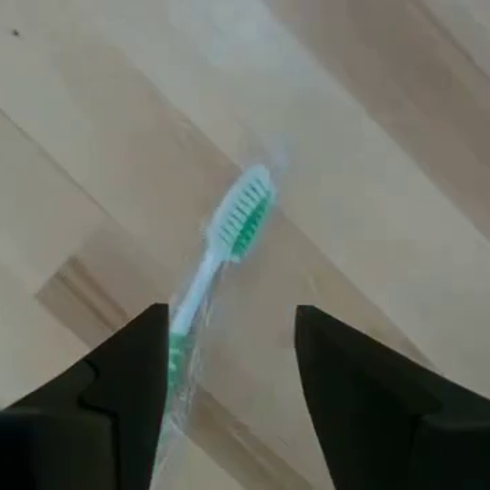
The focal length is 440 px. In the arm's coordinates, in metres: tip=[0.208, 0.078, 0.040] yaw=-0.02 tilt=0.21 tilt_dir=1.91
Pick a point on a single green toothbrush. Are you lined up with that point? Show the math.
Single green toothbrush: pixel (234, 223)
Spot straight below the gripper: (230, 275)
Gap right in the picture ≈ 0.001 m
Gap up in the picture ≈ 0.019 m
Picture right, in the arm's axes = (cos(yaw), sin(yaw)) = (cos(-0.02), sin(-0.02)) = (1.000, -0.020)
Picture up, in the arm's axes = (-sin(yaw), cos(yaw)) = (0.020, 1.000)
Move = gap right · picture right + gap up · picture up = 0.001 · (1.000, -0.020) + 0.019 · (0.020, 1.000) = (0.001, 0.019) m
Target = tip + move = (0.208, 0.078) + (0.001, 0.019) = (0.209, 0.097) m
Distance to move = √(0.001² + 0.019²) = 0.019 m
Lined up (within 0.02 m)? 0.019 < 0.02, so yes
